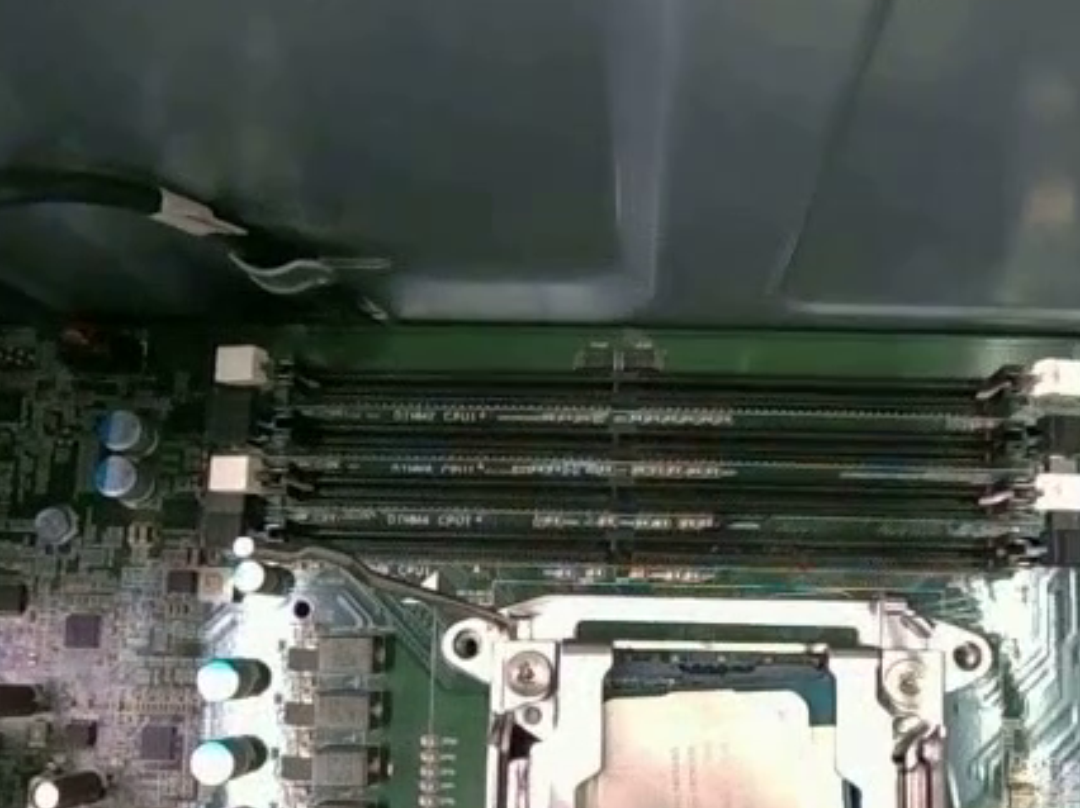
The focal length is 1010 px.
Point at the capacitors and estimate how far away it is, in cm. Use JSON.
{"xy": [229, 758], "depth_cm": 18.2}
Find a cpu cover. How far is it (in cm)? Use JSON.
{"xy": [543, 796], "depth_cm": 18.0}
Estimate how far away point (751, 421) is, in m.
0.19
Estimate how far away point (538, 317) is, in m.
0.20
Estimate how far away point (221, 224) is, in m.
0.16
